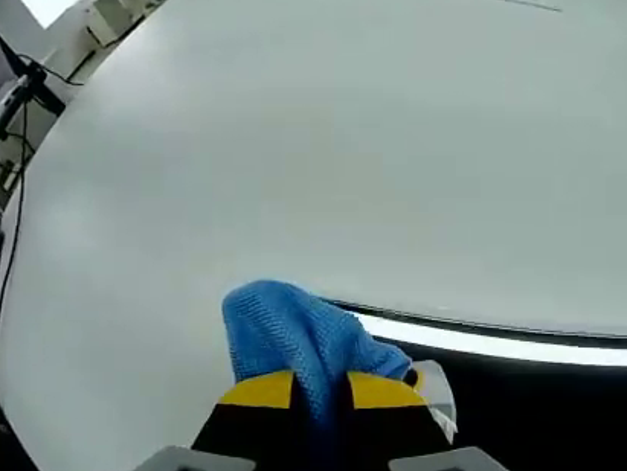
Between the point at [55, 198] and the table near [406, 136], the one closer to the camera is the table near [406, 136].
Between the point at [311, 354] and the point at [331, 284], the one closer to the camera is the point at [311, 354].
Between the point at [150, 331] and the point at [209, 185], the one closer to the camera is the point at [150, 331].
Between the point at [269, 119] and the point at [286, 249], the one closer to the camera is the point at [286, 249].
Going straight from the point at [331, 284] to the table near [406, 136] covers 98 mm.
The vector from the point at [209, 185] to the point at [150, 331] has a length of 102 mm.
